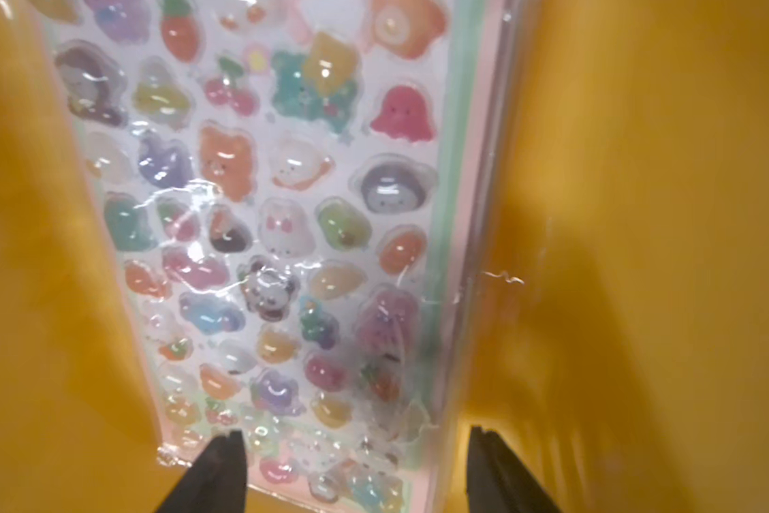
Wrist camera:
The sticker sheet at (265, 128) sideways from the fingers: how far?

left 19 millimeters

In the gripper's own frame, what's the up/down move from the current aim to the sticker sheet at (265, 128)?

up 58 millimeters

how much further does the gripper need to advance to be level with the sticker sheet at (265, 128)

25 millimeters

